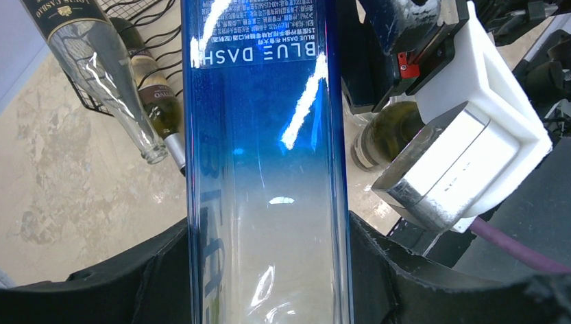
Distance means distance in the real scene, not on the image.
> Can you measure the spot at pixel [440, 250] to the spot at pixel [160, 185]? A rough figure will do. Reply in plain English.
Between the spot at pixel [440, 250] and the spot at pixel [160, 185], the distance is 497 millimetres.
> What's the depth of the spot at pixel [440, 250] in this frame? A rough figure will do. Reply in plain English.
The camera is separated from the spot at pixel [440, 250] by 477 millimetres.
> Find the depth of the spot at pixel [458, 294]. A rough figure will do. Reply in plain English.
From the lens, the spot at pixel [458, 294] is about 44 millimetres away.
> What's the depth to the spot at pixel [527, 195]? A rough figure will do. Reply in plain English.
Looking through the camera, the spot at pixel [527, 195] is about 471 millimetres away.
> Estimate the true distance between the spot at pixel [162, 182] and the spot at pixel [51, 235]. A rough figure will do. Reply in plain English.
The distance from the spot at pixel [162, 182] to the spot at pixel [51, 235] is 233 millimetres.
